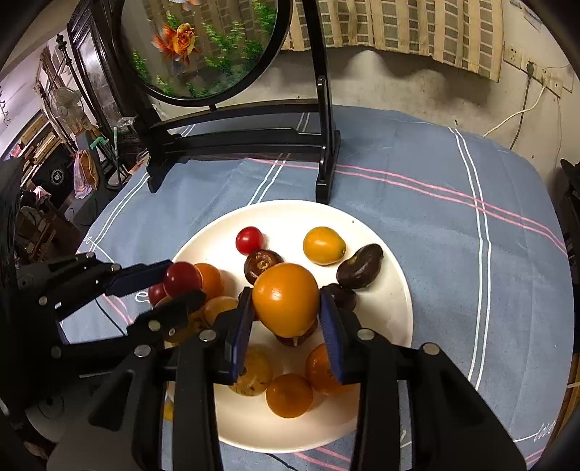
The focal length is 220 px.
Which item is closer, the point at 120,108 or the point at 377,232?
the point at 377,232

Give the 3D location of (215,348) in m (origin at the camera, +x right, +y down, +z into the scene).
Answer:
(-0.026, 0.041, 0.071)

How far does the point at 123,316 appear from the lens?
9.27 inches

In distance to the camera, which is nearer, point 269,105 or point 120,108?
point 269,105

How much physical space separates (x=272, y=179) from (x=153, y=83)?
0.269 meters

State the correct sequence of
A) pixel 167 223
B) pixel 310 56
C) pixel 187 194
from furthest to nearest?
pixel 310 56 → pixel 187 194 → pixel 167 223

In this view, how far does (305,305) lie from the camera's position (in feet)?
0.340

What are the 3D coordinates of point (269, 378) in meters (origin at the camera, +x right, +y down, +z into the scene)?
(-0.015, 0.114, 0.153)

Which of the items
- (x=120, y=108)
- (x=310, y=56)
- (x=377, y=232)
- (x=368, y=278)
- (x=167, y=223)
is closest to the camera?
(x=368, y=278)

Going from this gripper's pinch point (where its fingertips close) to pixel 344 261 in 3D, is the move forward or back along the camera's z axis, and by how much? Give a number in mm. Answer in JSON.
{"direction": "forward", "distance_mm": 74}

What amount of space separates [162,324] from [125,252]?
281mm

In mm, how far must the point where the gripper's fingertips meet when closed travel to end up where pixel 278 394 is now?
82

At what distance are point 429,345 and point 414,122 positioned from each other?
1.350ft

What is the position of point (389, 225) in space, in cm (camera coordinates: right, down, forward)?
(11.7, -1.3, 23.6)

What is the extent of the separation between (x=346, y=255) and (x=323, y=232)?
34mm

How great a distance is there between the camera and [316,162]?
13.06 inches

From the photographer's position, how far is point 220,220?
256 mm

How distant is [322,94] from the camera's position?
0.720 ft

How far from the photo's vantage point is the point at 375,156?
0.301 m

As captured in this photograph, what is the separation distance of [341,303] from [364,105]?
0.895 meters

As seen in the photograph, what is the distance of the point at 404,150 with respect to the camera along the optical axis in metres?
0.293

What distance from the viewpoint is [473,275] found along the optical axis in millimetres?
174

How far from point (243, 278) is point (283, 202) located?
96 mm

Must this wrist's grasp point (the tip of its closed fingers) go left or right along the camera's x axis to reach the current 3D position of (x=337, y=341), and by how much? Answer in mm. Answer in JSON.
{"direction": "right", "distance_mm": 17}

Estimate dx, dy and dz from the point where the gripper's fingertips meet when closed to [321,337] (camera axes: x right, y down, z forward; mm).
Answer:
(30, 55, 57)

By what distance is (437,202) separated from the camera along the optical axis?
232 mm
